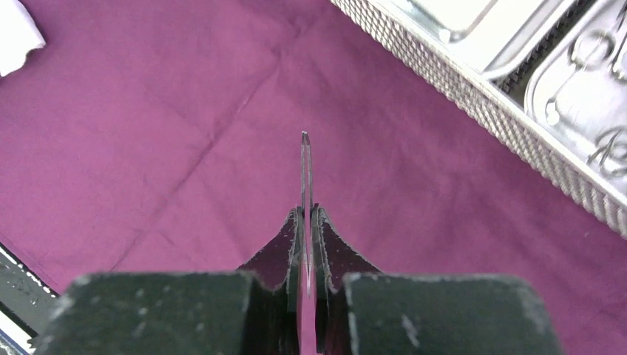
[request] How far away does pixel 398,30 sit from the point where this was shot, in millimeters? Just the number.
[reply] 201
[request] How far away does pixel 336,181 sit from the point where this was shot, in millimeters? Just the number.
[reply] 253
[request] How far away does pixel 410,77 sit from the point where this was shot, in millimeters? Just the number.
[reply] 244
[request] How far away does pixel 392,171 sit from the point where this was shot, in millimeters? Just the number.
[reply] 249
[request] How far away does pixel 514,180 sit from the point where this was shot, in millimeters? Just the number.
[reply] 241
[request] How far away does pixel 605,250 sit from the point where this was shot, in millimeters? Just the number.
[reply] 237
